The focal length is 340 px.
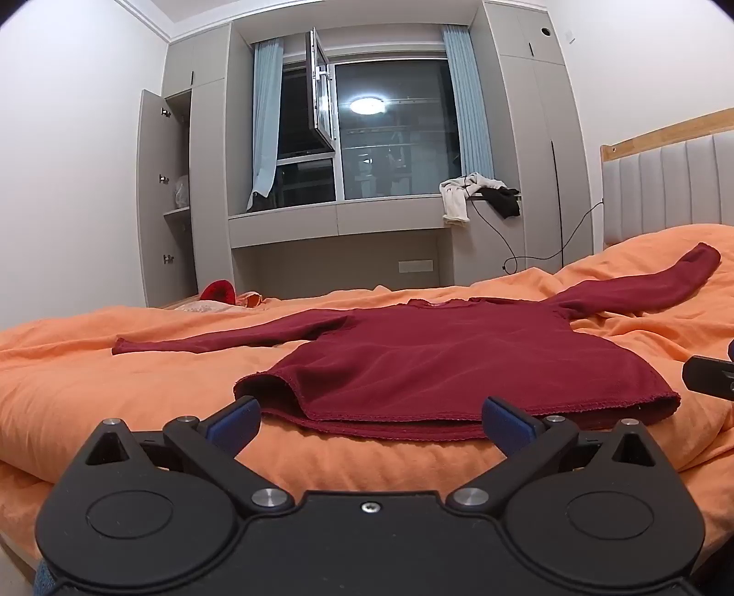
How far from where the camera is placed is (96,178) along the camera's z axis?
1.27m

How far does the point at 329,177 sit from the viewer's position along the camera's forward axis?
8.177ft

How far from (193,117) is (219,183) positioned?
1.791 feet

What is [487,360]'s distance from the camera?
340mm

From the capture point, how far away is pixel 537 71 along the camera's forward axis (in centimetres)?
163.2

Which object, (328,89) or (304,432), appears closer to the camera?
(304,432)

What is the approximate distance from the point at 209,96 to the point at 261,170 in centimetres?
65.6

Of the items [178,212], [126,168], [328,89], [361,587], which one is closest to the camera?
[361,587]

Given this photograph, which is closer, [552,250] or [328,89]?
[552,250]

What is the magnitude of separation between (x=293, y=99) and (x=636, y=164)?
237.2cm

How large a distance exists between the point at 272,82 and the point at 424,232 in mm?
1615

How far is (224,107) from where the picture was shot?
1738 mm

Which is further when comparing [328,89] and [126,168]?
[328,89]

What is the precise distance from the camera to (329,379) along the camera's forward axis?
11.82 inches

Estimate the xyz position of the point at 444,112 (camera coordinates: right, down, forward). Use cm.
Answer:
(60.6, -171.3, 249.4)

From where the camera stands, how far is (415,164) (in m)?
2.59

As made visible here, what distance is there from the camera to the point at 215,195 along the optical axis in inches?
72.92

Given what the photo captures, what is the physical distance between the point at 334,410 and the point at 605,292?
53.5cm

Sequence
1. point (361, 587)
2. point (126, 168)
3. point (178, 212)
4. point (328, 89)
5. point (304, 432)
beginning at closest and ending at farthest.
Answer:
point (361, 587), point (304, 432), point (126, 168), point (178, 212), point (328, 89)

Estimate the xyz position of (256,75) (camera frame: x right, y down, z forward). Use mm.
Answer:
(-876, -1820, 2043)

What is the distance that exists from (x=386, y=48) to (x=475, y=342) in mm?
2744

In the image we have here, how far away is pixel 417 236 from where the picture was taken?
2.38 m

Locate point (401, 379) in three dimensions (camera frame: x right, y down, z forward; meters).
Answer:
(0.025, 0.056, 0.302)
